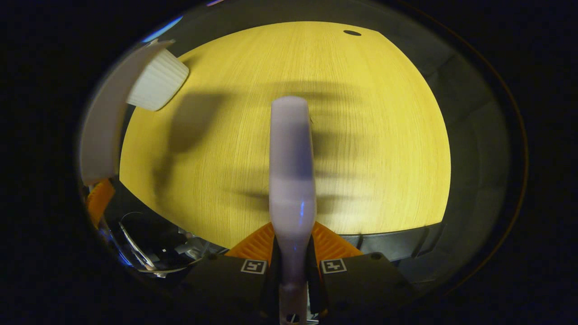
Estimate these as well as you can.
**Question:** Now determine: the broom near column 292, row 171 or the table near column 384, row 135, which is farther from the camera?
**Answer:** the table

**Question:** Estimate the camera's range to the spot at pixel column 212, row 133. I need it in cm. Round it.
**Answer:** 21 cm

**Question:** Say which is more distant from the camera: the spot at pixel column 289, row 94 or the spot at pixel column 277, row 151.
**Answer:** the spot at pixel column 289, row 94

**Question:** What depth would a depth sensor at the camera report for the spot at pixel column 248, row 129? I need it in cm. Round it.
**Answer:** 20 cm

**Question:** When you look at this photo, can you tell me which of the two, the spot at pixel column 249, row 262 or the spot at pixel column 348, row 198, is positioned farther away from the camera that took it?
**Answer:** the spot at pixel column 348, row 198

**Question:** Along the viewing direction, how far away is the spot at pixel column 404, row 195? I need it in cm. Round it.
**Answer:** 16 cm

